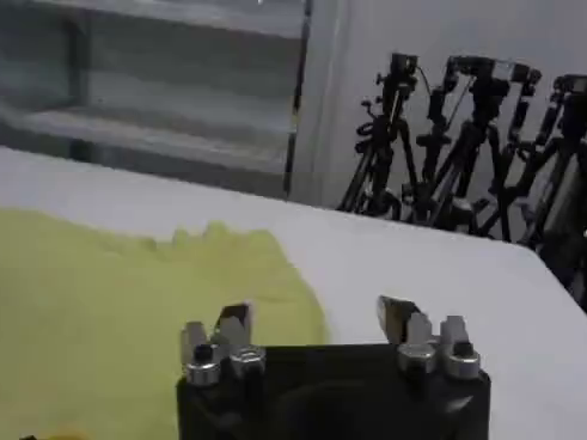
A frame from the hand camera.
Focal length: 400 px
Query: Estimate how far from the lens the spot at (17, 380) is.
Result: 29.3 cm
Query: Please estimate how far the spot at (379, 66) lies from the spot at (277, 115).
Result: 43.0 cm
Query: Which sits in front relative to the camera, the spot at (493, 263) or the spot at (379, 66)?
Result: The spot at (493, 263)
Query: What's the straight distance from the spot at (17, 380) over to the spot at (86, 249)?
Result: 19.9 cm
